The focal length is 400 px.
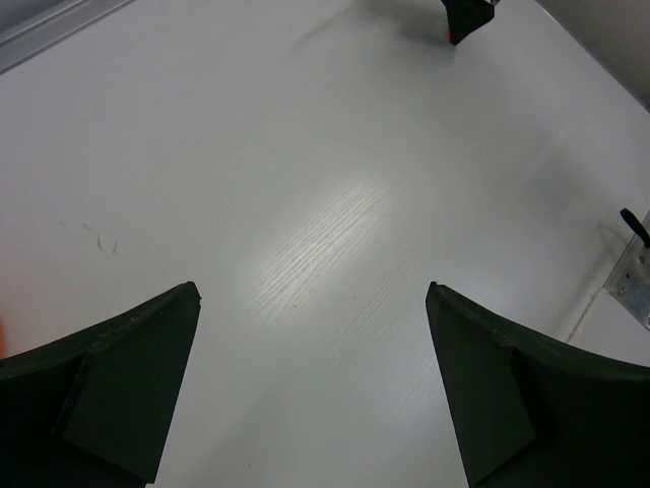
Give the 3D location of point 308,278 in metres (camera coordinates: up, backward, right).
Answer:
(-0.038, -0.456, -0.024)

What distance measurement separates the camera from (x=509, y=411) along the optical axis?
8.4cm

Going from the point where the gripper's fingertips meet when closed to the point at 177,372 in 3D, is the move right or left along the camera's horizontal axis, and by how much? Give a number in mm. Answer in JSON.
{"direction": "left", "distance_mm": 43}

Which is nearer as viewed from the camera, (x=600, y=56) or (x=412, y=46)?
(x=412, y=46)

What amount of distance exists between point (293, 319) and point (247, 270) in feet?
0.243

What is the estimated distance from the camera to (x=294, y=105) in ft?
1.668

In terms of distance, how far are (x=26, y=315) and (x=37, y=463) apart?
398 mm

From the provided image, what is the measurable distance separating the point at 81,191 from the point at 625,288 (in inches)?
27.57

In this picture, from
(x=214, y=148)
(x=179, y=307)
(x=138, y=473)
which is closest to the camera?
(x=138, y=473)

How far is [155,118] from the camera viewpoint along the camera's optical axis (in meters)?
0.462

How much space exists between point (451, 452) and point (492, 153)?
39.3 centimetres

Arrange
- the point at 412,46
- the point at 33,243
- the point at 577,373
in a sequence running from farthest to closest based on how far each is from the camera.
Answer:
the point at 412,46, the point at 33,243, the point at 577,373

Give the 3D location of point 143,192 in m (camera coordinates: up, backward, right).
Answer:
(0.057, -0.438, -0.205)

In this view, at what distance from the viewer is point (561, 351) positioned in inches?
3.28

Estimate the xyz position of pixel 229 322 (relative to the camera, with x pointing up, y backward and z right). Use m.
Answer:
(-0.083, -0.424, -0.106)

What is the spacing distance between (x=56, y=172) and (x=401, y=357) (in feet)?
1.412

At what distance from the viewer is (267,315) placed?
0.435 m

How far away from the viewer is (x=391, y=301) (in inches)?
18.54

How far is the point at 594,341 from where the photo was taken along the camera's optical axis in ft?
1.697

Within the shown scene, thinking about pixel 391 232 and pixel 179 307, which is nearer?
pixel 179 307

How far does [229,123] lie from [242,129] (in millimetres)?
17

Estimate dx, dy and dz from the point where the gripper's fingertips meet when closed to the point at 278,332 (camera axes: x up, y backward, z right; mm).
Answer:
(-78, -284, -48)

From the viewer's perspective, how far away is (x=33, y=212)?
40.7 cm

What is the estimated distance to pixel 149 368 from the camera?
0.359ft

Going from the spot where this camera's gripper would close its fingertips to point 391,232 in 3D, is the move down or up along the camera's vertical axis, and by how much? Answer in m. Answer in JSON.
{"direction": "up", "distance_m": 0.033}

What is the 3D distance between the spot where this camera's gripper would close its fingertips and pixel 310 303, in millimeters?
304

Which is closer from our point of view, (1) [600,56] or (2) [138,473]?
(2) [138,473]
